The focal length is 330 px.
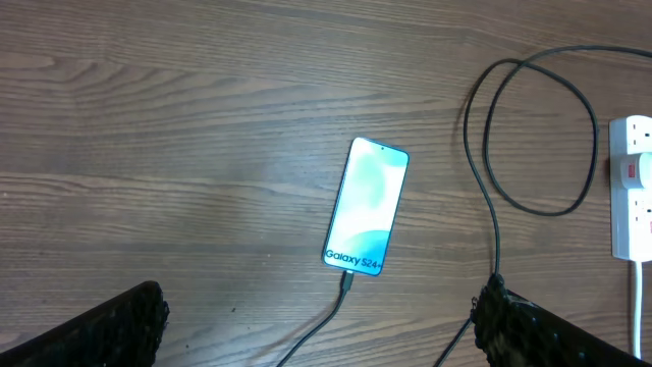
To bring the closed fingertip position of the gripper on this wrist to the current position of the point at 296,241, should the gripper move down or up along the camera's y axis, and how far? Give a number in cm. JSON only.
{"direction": "down", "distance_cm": 3.4}

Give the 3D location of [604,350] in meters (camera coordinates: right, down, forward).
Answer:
(0.051, 0.030, 0.060)

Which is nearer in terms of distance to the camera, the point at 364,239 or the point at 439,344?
the point at 364,239

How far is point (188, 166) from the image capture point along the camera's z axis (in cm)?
37.0

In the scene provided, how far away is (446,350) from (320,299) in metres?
0.183

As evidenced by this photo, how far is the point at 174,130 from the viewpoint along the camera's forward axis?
0.368 m

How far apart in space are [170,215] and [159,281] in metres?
0.073

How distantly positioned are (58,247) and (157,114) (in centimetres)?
17.1

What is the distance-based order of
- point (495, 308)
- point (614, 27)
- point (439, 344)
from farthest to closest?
1. point (614, 27)
2. point (439, 344)
3. point (495, 308)

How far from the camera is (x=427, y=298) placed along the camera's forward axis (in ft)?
1.391

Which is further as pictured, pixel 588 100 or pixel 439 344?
pixel 588 100

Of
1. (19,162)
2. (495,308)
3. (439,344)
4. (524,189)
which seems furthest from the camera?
(524,189)

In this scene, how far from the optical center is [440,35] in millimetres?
438

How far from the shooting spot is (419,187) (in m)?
0.426

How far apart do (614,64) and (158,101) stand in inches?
25.27

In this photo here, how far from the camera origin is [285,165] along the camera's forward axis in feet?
1.285

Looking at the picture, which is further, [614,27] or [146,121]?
[614,27]

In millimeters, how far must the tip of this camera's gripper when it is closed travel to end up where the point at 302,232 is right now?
301

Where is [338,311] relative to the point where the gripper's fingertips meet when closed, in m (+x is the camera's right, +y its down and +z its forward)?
(0.015, 0.120, 0.305)

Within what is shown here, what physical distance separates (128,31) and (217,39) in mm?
94

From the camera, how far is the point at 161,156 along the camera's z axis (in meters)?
0.364

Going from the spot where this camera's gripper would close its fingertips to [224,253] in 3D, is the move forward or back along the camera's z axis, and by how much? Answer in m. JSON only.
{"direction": "forward", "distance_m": 0.280}

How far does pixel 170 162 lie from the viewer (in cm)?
36.6

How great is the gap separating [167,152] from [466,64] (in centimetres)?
39.3

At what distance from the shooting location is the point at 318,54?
404 millimetres

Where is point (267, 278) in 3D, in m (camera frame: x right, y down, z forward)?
(-0.069, 0.110, 0.384)

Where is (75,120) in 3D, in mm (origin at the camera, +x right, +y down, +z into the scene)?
(-267, -67, 348)
